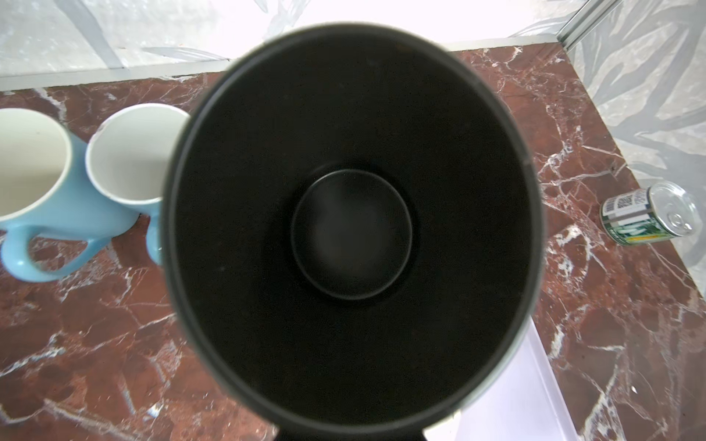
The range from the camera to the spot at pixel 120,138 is 0.204m.
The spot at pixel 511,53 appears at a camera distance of 0.454m.
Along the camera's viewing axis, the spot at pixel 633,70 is 0.454m out.
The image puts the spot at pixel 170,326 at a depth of 0.253m.
